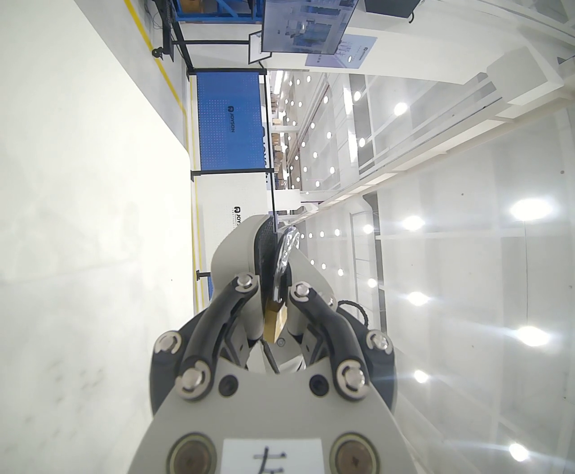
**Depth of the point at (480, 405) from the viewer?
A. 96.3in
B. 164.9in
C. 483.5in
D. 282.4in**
B. 164.9in

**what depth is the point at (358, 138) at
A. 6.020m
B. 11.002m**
A. 6.020m

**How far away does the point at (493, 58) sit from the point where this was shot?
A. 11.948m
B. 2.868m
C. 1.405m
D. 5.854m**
B. 2.868m

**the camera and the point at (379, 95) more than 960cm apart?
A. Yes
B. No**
B. No

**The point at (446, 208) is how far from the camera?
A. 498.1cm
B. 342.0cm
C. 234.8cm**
A. 498.1cm

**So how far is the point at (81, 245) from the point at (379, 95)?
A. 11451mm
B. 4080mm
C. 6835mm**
C. 6835mm

